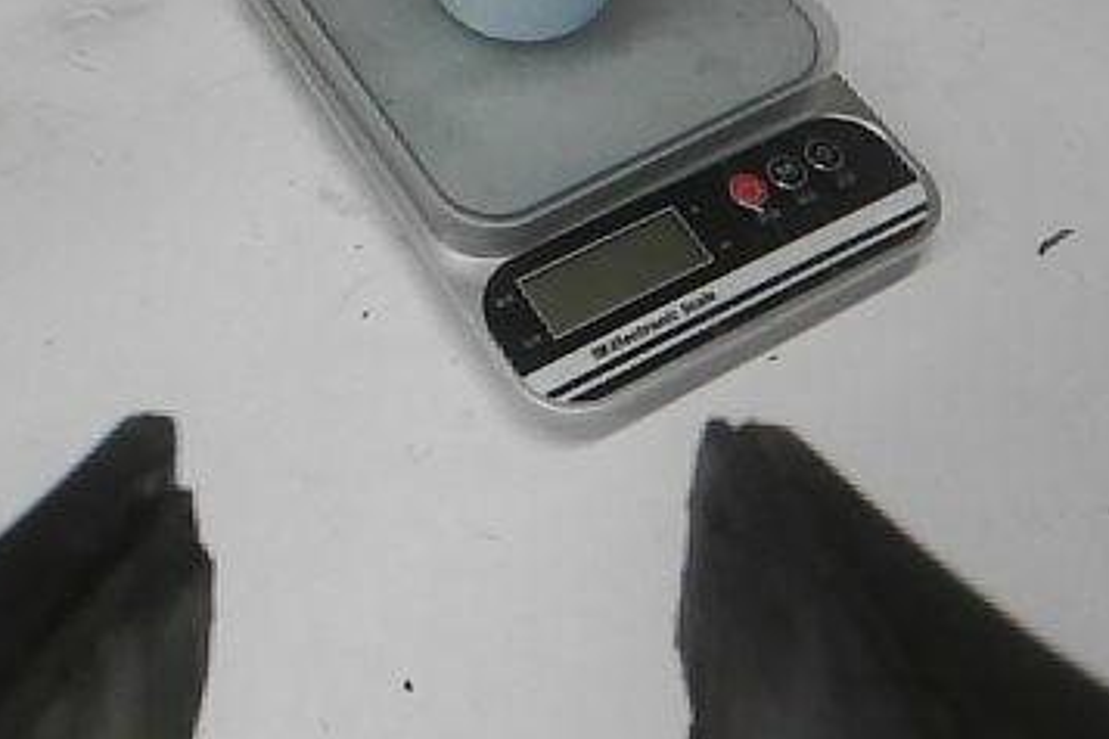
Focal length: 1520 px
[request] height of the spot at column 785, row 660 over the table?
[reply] It's 28.1 centimeters up.
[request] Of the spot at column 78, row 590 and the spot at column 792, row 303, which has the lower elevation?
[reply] The spot at column 792, row 303 is lower.
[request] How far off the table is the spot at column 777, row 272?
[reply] Its height is 1.9 centimeters.
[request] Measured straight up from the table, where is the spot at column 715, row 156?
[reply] It's 2.2 centimeters up.
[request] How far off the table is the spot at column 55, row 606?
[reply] It's 29.0 centimeters up.
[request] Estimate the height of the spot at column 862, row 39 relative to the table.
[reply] It's 0.0 centimeters up.
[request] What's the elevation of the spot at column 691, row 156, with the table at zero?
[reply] Its height is 2.6 centimeters.
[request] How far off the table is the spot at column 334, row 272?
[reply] It's 0.0 centimeters up.
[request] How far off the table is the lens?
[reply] It's 37.7 centimeters up.
